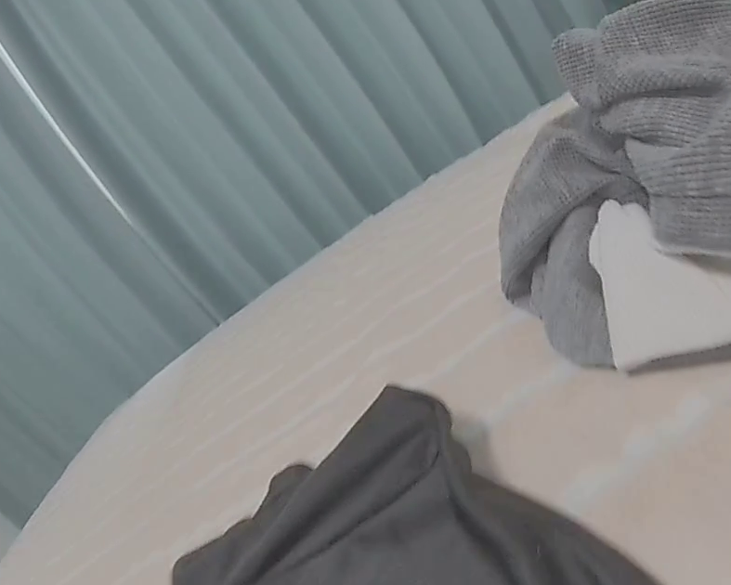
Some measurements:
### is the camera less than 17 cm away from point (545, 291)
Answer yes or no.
No

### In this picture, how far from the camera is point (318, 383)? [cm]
Approximately 43.6 cm.

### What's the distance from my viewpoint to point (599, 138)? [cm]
Roughly 25.1 cm.

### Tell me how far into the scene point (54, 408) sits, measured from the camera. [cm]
Its depth is about 176.0 cm.

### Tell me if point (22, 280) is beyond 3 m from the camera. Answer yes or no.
No

